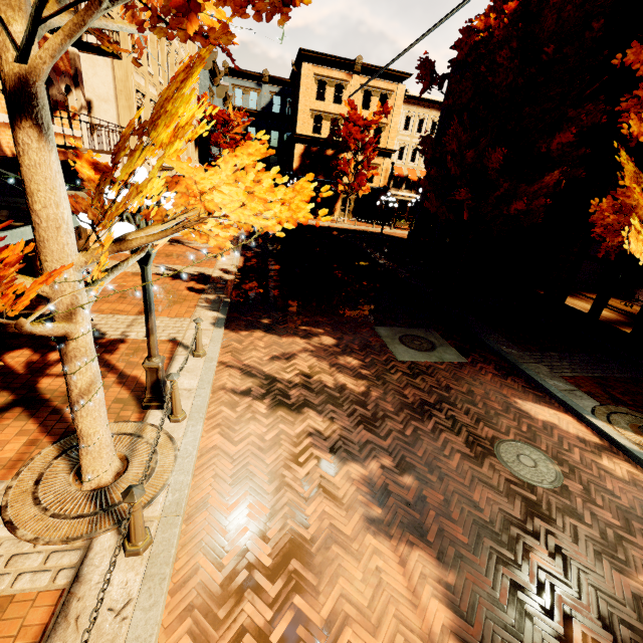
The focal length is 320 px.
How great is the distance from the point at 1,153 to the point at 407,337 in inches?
426

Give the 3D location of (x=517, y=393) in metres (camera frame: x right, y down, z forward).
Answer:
(4.63, 1.69, 7.57)

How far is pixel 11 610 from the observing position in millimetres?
2873

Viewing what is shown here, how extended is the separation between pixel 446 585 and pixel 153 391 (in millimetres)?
4829

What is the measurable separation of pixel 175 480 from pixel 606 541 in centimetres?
586

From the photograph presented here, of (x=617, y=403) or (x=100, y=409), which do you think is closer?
(x=100, y=409)

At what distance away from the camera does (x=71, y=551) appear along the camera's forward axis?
10.9ft

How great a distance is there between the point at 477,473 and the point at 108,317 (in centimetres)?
874

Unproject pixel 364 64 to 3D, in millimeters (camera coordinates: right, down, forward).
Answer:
(4262, -25625, 32094)

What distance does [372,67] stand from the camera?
32.4 m

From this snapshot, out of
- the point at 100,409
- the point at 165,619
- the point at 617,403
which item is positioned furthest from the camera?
the point at 617,403

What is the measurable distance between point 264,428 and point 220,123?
81.2 ft

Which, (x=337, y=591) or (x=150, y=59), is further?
(x=150, y=59)

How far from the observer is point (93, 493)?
153 inches

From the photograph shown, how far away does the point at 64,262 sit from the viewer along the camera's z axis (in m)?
2.85

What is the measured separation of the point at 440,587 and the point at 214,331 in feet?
21.8

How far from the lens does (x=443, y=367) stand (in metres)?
8.27

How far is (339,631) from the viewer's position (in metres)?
3.12

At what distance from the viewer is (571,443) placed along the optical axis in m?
6.16

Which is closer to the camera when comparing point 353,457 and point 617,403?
point 353,457

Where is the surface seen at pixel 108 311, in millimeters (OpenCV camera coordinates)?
(-5572, -249, 8391)

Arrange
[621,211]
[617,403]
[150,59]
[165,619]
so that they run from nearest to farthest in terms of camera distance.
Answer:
[165,619] < [621,211] < [617,403] < [150,59]

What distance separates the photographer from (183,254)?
14.5 meters
